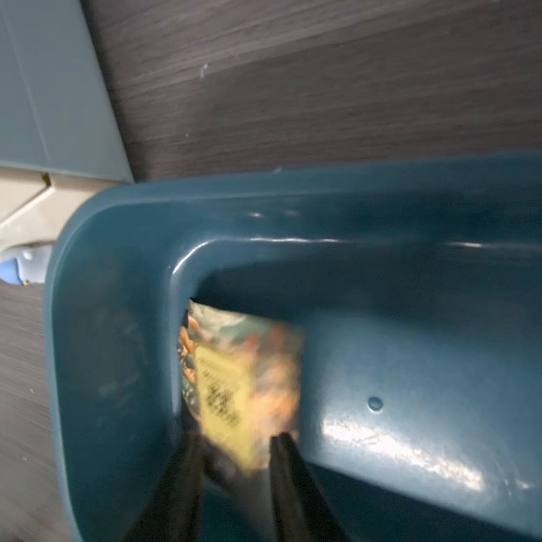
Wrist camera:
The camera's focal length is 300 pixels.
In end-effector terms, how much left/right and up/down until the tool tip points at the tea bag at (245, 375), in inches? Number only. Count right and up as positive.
0.0, 0.2
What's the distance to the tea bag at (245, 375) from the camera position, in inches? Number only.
4.5
